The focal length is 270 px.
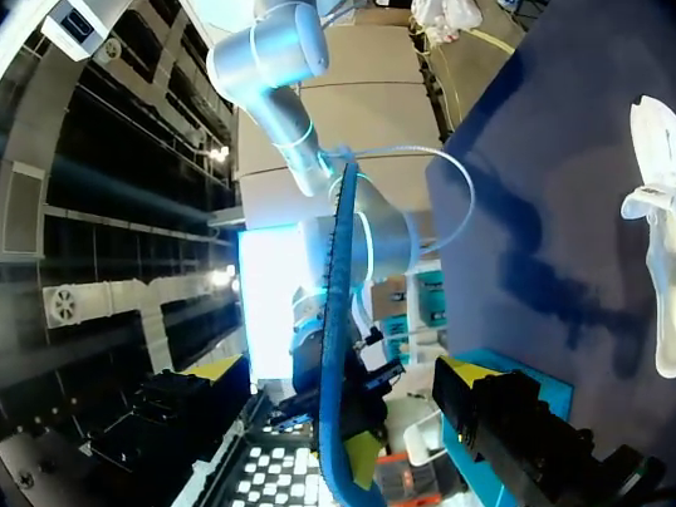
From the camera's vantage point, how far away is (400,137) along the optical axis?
7.080 ft

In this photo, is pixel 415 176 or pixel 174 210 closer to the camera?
pixel 415 176

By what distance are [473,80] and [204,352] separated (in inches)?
265.49

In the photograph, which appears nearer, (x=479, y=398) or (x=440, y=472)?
(x=479, y=398)

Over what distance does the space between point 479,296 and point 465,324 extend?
5.81 inches

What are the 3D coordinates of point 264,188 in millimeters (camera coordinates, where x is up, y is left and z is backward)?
(539, 611, -2108)

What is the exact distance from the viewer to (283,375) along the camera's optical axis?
66.92 inches

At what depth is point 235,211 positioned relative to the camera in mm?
6303

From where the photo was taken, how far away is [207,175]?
607.1cm

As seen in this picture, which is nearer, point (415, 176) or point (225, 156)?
point (415, 176)

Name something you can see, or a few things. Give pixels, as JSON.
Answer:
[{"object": "thin blue strip", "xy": [332, 369]}]

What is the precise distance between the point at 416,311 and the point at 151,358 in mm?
4794

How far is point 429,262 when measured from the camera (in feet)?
6.184

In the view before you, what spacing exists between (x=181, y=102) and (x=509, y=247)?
6919 mm

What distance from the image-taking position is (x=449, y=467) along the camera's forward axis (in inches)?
87.17

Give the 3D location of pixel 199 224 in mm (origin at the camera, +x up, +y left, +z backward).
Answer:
(721, 3324, -5731)

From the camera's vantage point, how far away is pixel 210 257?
6079 mm

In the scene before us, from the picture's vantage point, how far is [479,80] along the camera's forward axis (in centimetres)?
144.2
